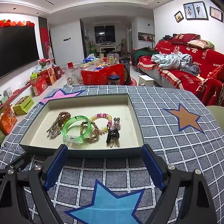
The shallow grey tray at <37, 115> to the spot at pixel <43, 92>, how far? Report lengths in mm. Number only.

2121

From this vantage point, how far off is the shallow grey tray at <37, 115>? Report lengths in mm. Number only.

273

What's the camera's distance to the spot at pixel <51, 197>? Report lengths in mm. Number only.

120

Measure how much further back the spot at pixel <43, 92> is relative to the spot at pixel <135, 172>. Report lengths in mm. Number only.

1758

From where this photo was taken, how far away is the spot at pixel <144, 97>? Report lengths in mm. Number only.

395

